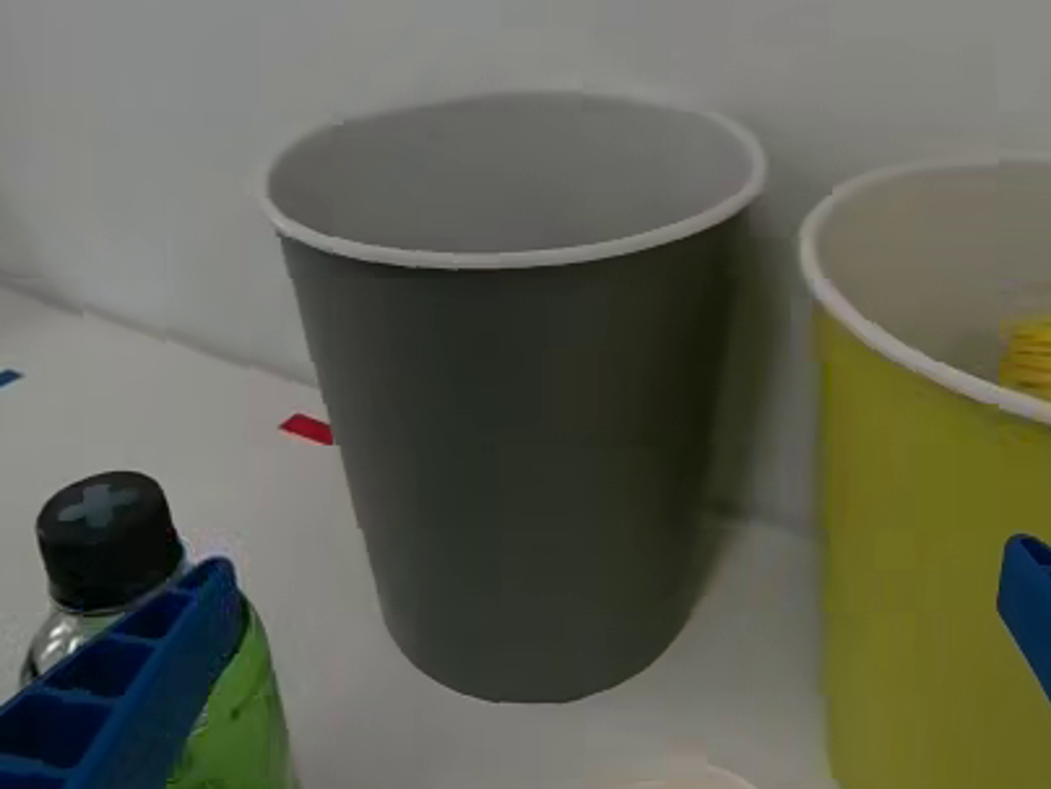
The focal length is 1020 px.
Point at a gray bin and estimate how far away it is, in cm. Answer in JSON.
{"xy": [518, 363], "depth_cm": 35.4}
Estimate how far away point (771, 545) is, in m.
0.55
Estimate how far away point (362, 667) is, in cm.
46.9
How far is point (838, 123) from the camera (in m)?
0.45
